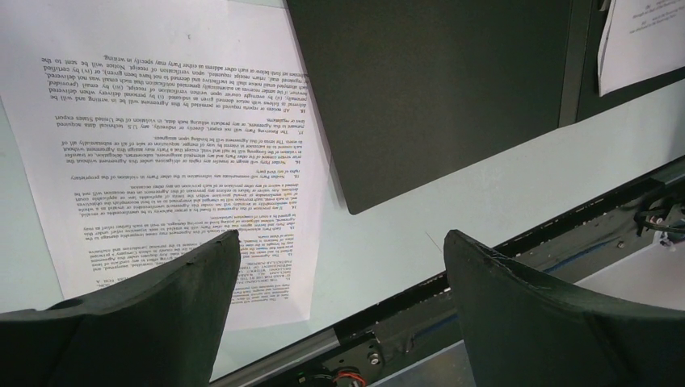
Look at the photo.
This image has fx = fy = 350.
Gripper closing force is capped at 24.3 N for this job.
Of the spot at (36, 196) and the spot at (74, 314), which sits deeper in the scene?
The spot at (36, 196) is further away.
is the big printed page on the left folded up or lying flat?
It's lying flat.
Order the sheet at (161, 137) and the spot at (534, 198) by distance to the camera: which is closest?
Should be the sheet at (161, 137).
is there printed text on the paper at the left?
Yes, there is.
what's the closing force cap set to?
The closing force cap is 24.3 N.
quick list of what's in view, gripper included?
Printed papers, black folder, white tabletop, dark metal rail with wiring, two black gripper fingers
